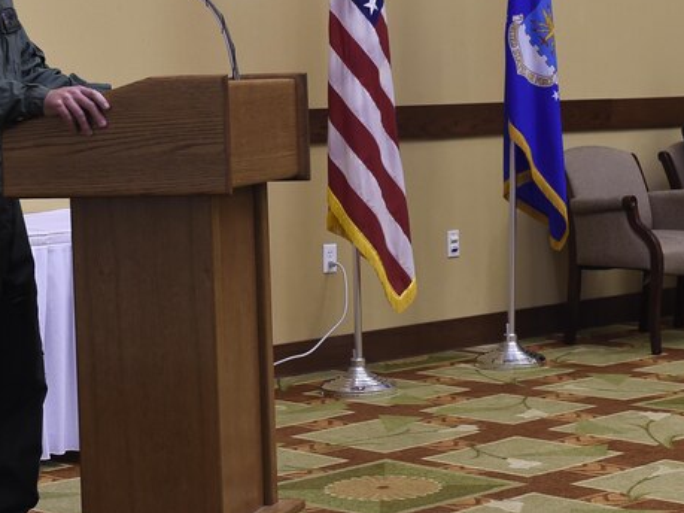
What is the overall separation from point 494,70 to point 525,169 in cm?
57

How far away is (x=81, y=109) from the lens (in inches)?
125

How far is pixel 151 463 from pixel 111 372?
20 cm

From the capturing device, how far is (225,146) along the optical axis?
3.13m

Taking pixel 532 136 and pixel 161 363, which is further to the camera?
pixel 532 136

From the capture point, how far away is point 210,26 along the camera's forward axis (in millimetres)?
6022

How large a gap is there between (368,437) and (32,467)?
1660 millimetres

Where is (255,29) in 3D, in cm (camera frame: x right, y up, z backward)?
(-33, 86, -615)

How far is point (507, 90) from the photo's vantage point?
21.4 feet

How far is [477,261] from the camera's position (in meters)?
7.04

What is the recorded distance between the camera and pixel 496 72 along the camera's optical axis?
7.03 m

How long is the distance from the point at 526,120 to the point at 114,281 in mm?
3497

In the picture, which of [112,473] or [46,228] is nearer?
[112,473]

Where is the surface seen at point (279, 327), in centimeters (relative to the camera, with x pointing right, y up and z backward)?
(-24, -27, -627)

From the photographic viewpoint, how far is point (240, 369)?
3.42 m

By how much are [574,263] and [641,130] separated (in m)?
1.04

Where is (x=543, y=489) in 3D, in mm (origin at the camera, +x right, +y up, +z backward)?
(537, -622, -4350)

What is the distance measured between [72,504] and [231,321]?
1.26m

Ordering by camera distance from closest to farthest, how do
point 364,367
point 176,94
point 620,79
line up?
point 176,94, point 364,367, point 620,79

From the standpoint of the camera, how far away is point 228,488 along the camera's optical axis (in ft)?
10.9

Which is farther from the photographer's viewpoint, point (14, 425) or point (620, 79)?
point (620, 79)

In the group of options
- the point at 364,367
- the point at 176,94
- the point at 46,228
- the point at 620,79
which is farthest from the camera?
the point at 620,79

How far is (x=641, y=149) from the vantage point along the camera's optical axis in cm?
772
